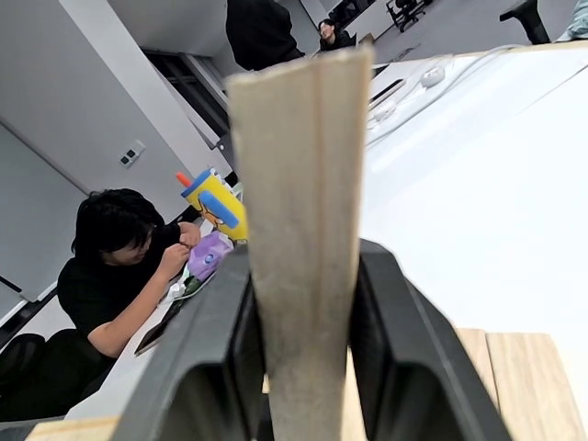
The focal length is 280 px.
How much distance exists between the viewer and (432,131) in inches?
20.21

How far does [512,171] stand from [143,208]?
1033 millimetres

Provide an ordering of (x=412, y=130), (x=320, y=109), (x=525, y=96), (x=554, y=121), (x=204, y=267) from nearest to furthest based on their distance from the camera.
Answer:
(x=320, y=109)
(x=554, y=121)
(x=525, y=96)
(x=412, y=130)
(x=204, y=267)

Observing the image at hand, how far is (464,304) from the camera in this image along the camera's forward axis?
240 mm

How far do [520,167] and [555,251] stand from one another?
0.131m

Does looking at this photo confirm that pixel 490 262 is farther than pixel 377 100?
No

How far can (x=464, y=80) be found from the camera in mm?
585

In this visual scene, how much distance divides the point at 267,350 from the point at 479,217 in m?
0.305

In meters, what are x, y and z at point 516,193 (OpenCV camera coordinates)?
(0.225, -0.042, 0.287)

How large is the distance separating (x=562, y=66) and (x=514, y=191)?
26.7 centimetres

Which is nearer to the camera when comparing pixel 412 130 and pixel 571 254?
pixel 571 254

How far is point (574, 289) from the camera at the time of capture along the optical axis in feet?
0.634

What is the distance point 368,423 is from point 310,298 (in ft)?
0.101

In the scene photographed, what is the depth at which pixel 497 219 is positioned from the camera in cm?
28.0

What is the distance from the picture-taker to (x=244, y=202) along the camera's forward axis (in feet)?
0.198

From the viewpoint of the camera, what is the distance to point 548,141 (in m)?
0.308

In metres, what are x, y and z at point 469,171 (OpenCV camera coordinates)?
(0.223, -0.081, 0.362)

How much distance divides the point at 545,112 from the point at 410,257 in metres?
0.254

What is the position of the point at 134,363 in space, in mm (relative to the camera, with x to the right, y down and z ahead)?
(-385, 306, 659)

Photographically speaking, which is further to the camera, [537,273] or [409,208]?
[409,208]

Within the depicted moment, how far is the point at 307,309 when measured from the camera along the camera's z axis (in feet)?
0.217

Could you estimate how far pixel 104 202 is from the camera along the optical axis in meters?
0.921

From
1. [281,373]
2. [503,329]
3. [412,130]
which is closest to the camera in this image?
[281,373]
